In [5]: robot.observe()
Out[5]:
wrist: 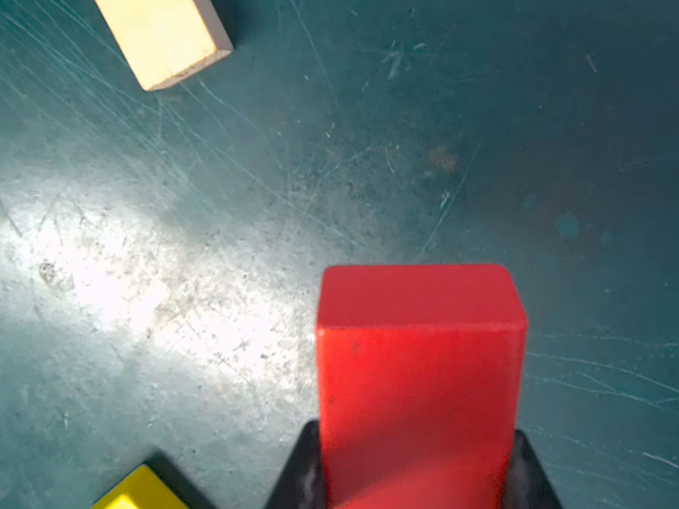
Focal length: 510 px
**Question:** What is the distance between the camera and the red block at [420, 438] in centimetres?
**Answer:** 8.0 cm

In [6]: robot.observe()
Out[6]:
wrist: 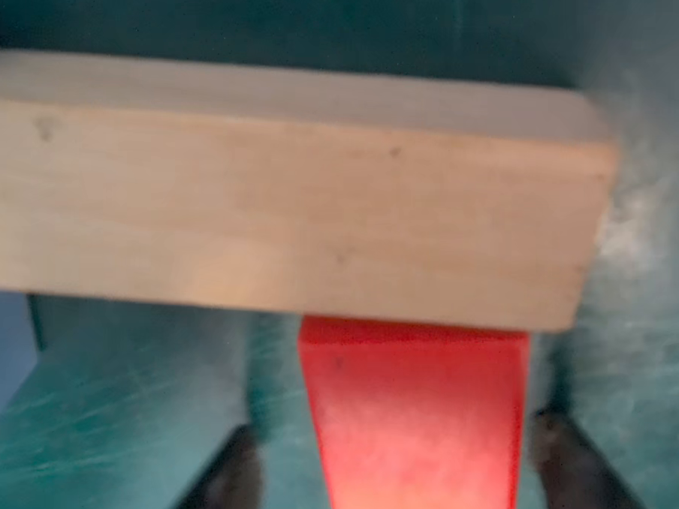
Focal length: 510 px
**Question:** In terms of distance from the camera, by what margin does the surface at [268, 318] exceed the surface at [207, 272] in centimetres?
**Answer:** 2.7 cm

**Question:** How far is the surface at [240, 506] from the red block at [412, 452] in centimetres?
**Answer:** 4.2 cm

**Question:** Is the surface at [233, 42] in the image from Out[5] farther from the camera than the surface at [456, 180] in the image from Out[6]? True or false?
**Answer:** true

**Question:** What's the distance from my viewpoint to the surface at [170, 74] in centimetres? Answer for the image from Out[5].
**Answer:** 14.1 cm

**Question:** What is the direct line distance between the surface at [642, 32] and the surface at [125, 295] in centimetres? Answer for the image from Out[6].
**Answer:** 7.0 cm

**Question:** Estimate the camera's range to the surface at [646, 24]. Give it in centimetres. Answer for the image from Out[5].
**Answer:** 13.6 cm

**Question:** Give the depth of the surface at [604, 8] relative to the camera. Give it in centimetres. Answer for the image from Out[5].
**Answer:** 13.6 cm

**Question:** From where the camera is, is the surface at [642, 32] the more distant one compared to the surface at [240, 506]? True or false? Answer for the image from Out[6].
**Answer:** false

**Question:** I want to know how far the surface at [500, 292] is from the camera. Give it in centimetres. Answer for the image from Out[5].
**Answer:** 7.6 cm

